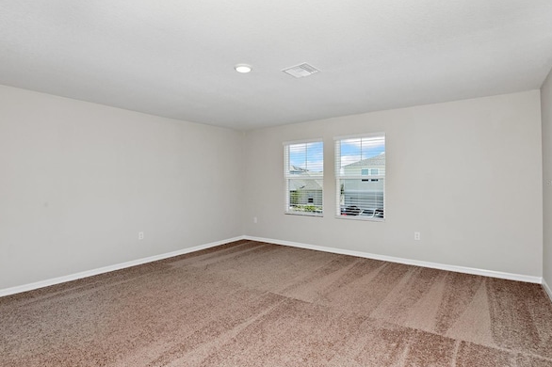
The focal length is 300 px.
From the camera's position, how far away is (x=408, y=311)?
9.67 feet

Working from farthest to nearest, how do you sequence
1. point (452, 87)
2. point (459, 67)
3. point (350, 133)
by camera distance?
point (350, 133), point (452, 87), point (459, 67)

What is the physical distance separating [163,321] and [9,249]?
7.34ft

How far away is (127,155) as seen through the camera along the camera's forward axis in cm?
464

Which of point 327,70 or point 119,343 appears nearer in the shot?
point 119,343

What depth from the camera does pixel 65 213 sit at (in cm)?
398

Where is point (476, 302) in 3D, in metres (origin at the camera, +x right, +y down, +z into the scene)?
(2.08, 1.24, 3.12)

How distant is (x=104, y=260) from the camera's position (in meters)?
4.37

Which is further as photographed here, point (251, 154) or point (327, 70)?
point (251, 154)

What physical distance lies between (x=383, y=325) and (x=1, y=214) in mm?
4249

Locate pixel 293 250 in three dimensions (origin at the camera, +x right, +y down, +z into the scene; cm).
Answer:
(32, 123, 552)

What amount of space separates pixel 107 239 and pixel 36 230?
884mm

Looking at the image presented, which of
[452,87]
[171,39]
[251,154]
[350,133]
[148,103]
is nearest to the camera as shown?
[171,39]

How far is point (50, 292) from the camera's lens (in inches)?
140

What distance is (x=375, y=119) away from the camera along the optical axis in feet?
16.1

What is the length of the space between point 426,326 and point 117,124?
4.64 metres

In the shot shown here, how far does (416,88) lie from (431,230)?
2.07 meters

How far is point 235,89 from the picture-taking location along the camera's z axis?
12.0 ft

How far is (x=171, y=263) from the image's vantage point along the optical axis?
4.74 meters

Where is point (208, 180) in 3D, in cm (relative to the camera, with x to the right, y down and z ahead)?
(-131, -6, 589)

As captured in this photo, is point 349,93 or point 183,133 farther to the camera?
point 183,133

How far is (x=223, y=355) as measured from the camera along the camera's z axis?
2.22m

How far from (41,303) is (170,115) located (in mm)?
3059
